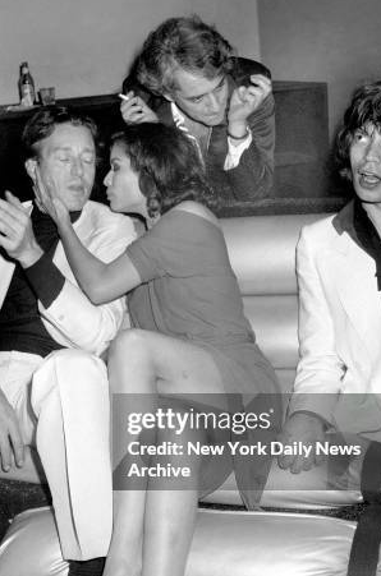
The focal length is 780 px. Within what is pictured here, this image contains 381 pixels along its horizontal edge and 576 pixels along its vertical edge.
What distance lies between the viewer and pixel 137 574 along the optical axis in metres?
1.29

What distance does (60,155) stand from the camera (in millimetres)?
1744

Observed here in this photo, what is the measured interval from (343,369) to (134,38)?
2.38 m

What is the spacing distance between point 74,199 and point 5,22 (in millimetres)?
2052

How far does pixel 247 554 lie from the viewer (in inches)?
53.7

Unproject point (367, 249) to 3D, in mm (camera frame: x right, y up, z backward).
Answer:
(349, 75, -1557)

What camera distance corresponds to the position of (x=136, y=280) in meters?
1.54

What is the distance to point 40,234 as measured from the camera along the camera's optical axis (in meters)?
1.81

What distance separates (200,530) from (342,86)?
2.13 meters

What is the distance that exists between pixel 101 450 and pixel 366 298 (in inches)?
23.1

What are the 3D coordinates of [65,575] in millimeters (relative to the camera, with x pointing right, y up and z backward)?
(-231, -532, -1432)

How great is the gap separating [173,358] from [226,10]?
2564 millimetres

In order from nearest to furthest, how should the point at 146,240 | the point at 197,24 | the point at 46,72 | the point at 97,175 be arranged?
the point at 146,240 → the point at 197,24 → the point at 97,175 → the point at 46,72

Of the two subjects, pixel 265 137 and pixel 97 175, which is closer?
pixel 265 137

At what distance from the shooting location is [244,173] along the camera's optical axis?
188 centimetres

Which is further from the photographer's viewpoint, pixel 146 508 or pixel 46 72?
pixel 46 72

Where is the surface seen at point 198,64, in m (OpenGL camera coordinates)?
(0.02, 0.51, -1.81)

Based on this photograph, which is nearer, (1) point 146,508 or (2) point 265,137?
(1) point 146,508

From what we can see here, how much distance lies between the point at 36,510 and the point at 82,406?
33 centimetres

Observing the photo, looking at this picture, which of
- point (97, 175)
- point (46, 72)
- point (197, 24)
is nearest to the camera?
point (197, 24)

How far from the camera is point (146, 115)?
1.82 metres

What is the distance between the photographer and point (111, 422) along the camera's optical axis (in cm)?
139

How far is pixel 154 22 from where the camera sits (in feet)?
11.6
